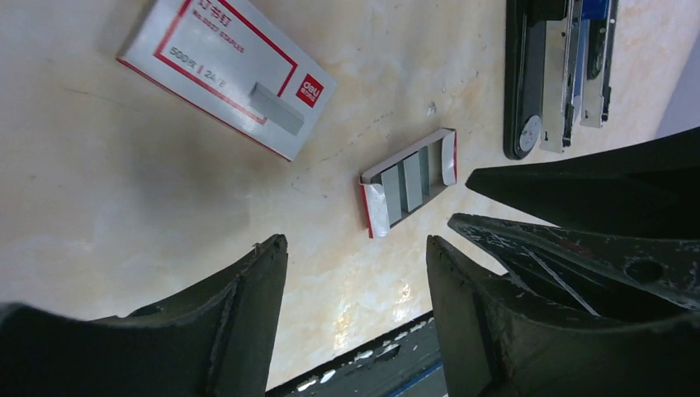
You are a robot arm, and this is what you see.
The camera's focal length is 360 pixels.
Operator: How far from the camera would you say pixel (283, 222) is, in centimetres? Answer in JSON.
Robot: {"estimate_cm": 17}
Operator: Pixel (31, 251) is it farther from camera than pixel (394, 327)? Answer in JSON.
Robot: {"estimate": false}
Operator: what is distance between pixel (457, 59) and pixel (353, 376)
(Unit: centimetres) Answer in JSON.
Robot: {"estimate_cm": 22}
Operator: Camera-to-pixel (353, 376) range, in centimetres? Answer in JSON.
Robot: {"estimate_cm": 26}
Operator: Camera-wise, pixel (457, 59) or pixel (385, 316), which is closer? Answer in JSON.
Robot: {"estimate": "pixel (457, 59)"}
